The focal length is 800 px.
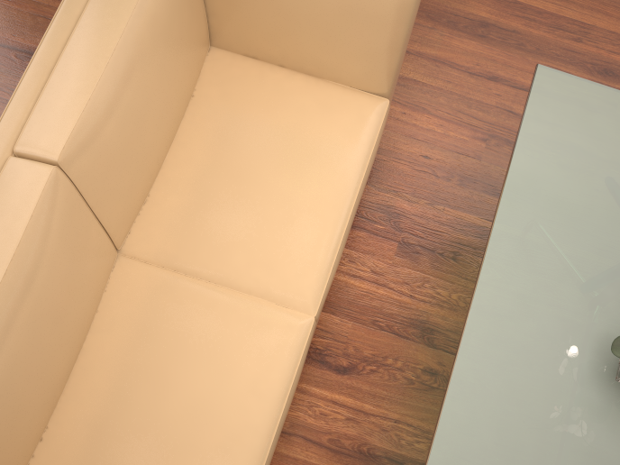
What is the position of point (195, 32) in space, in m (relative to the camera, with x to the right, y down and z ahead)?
(-0.33, -0.57, 2.42)

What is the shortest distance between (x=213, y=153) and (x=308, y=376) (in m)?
0.76

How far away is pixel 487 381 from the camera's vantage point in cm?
201

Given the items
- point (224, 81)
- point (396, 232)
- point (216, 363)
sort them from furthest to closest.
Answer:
point (396, 232) → point (224, 81) → point (216, 363)

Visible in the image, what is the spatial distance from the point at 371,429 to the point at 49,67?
4.60 ft

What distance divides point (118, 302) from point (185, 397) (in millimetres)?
339

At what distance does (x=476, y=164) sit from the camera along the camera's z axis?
2949 mm

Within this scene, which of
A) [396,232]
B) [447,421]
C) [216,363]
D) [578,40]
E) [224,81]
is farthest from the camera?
[578,40]

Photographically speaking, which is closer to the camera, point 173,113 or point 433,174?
point 173,113

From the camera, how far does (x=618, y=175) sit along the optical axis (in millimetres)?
2307

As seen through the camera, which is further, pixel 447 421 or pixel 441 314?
pixel 441 314

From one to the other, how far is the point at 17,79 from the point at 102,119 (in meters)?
1.13

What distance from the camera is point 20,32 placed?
305 centimetres

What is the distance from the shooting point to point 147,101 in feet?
7.15

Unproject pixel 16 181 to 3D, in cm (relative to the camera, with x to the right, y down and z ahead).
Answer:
(-67, -11, 187)

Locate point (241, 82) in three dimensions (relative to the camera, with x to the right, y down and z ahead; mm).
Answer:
(-210, -454, 2537)

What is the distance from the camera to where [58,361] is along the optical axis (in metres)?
1.99

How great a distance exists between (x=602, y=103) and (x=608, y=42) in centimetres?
94

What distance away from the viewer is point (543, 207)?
2.24m

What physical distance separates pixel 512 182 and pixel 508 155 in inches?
28.9

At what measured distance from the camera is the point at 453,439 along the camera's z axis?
1.94 metres

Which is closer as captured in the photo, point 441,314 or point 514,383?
point 514,383

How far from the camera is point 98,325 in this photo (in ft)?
7.13
